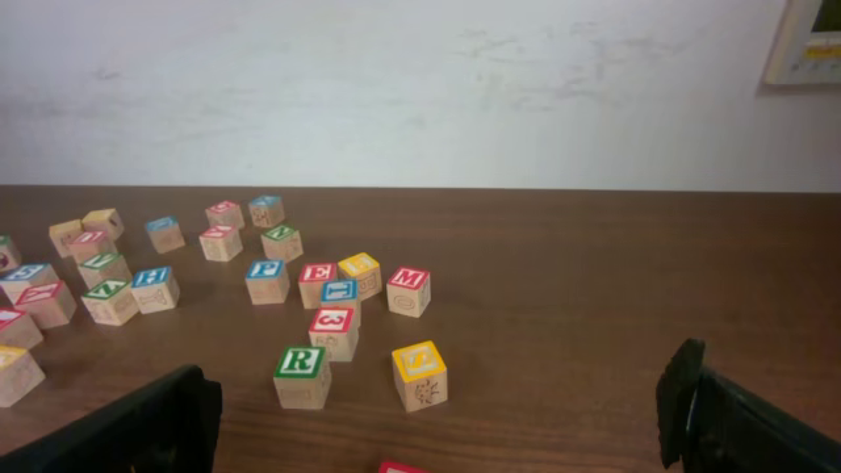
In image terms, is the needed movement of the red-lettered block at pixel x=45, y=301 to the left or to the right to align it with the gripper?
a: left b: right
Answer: b
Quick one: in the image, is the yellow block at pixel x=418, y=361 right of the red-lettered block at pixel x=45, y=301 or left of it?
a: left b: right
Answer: b
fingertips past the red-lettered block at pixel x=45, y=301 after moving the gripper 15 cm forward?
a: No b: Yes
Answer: a
